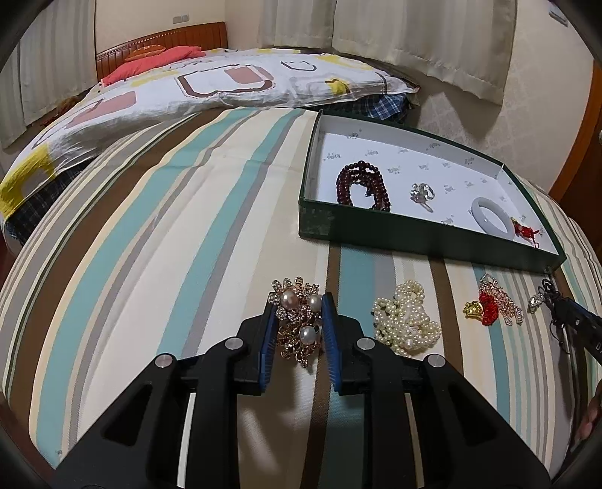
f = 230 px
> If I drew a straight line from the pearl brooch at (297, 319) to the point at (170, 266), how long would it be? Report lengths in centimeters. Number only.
9.9
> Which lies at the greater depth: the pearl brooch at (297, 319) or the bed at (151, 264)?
bed
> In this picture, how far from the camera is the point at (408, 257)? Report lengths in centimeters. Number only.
16.7
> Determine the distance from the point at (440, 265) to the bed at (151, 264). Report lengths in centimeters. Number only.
22.4
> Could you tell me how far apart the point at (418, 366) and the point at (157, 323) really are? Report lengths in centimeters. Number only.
14.1
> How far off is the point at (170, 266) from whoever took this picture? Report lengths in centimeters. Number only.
14.6
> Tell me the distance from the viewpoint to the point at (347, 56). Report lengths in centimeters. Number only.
89.6
